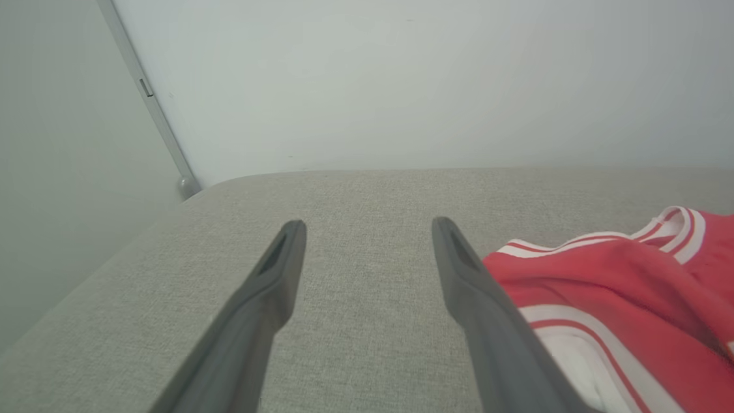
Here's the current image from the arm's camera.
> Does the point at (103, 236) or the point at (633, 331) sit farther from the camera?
The point at (103, 236).
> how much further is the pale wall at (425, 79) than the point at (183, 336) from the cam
Approx. 0.304 m.
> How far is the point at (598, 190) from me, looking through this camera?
Approx. 0.304 m.
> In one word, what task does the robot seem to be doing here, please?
Folding
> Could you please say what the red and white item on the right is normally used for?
Wearing as clothing
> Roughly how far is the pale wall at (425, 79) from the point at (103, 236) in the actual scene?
Approx. 0.670 m.
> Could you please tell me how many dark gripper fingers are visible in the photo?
There are two dark gripper fingers visible.
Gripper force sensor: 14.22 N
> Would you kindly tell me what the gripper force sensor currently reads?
The gripper force sensor reads 14.22 N.
